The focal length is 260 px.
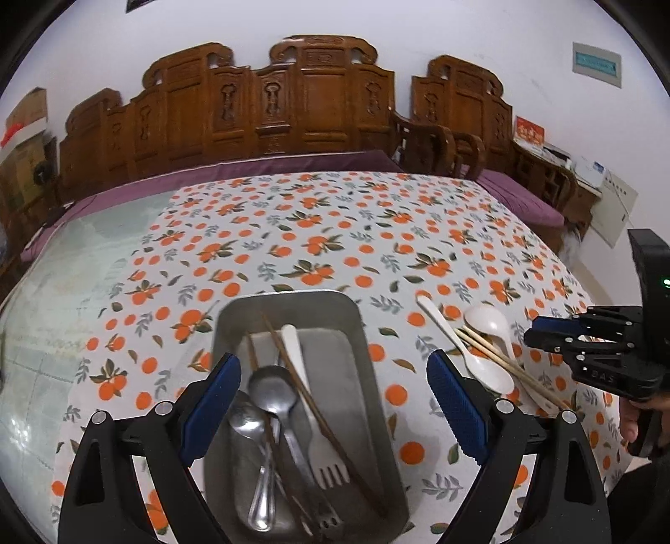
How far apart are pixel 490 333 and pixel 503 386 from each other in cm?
6.5

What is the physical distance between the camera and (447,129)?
0.654 metres

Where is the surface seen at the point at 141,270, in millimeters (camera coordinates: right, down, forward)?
(-304, -22, 322)

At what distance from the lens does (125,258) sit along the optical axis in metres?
0.345

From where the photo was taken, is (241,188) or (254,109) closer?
(241,188)

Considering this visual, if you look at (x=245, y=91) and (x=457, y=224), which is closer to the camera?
(x=457, y=224)

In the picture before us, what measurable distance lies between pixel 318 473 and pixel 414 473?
0.254 ft

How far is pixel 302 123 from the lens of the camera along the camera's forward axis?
1.042 meters

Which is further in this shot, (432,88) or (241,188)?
(432,88)

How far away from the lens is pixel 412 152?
0.901 meters

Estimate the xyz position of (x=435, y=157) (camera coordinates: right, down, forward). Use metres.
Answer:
(0.347, -0.437, 0.756)

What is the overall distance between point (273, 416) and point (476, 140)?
924mm

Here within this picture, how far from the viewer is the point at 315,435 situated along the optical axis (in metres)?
0.182

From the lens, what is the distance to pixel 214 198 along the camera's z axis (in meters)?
0.494

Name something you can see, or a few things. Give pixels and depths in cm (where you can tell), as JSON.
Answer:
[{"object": "rectangular metal tray", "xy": [289, 301], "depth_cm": 23.4}, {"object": "table", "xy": [63, 318]}, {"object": "orange-print tablecloth", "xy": [335, 234], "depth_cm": 39.5}, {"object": "white plastic fork", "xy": [310, 414], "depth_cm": 19.0}]

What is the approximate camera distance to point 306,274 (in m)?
0.328

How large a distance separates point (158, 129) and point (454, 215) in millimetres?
1401

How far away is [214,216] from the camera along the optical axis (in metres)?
0.437
